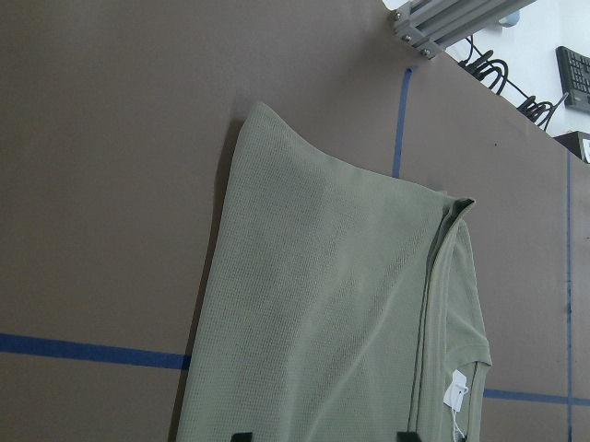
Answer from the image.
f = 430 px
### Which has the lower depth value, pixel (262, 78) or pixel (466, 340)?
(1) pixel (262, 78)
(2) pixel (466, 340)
1

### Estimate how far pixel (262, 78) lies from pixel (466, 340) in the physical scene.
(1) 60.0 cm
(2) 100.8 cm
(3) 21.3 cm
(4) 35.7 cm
4

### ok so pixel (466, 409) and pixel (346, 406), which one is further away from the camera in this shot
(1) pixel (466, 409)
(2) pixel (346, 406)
1

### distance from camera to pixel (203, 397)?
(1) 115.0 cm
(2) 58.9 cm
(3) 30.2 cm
3

